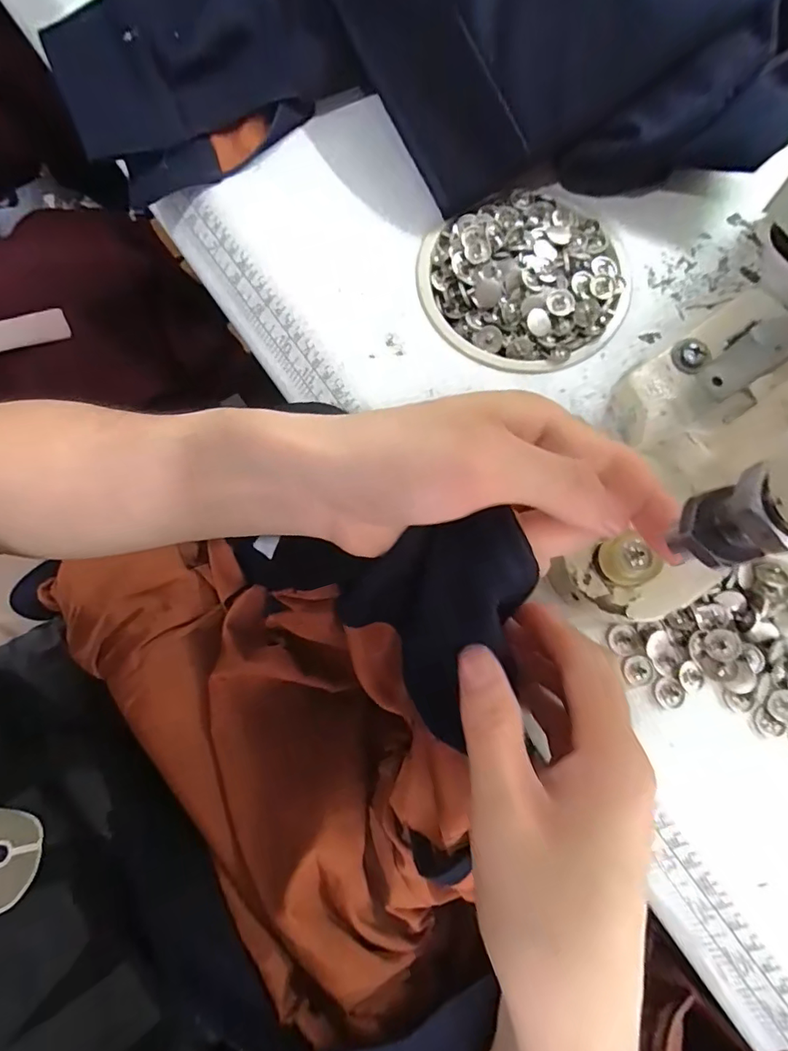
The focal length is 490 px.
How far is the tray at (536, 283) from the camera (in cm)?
27.9
